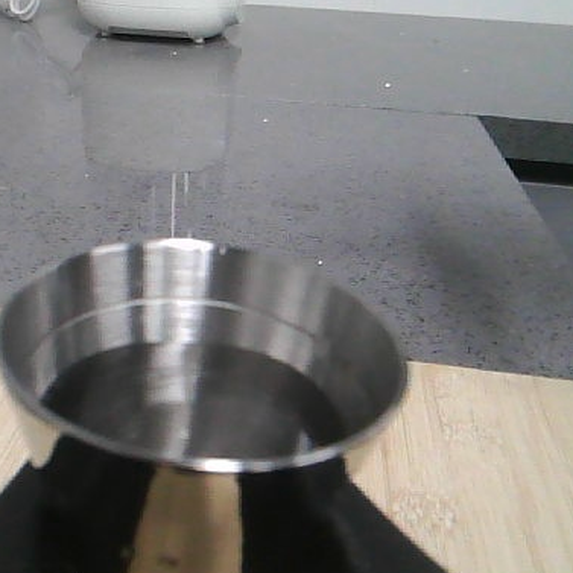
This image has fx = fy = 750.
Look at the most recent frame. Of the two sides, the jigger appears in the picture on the left.
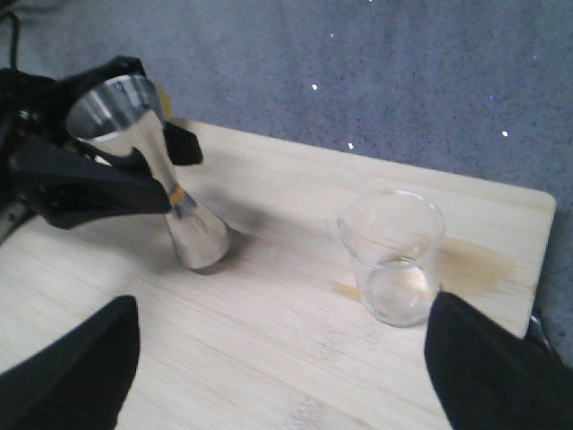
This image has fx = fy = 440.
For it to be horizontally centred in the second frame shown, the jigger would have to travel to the right.
